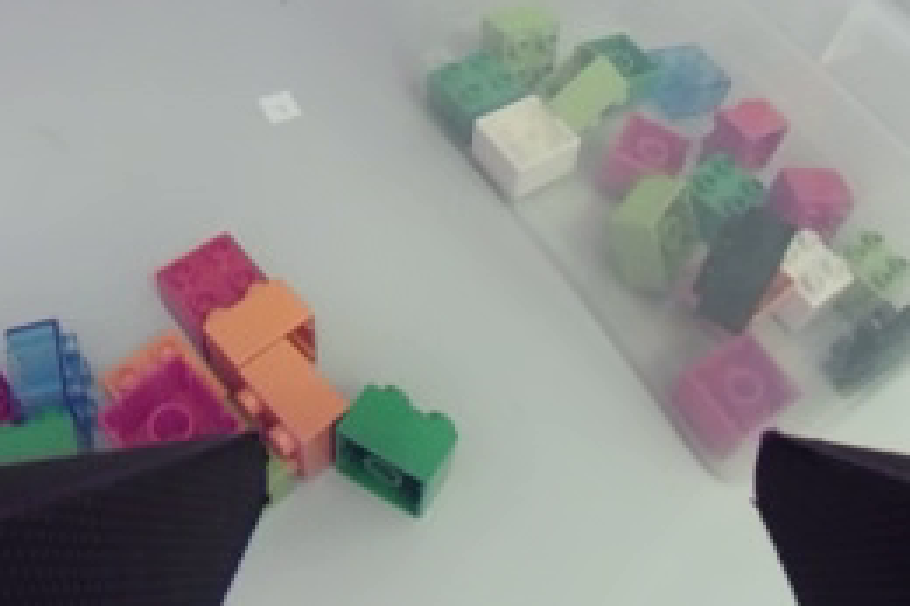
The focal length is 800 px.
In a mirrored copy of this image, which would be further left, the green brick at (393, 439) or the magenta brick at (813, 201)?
the magenta brick
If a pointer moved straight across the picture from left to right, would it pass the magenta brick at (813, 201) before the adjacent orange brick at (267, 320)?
no
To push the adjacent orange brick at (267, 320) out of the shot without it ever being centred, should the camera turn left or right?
right
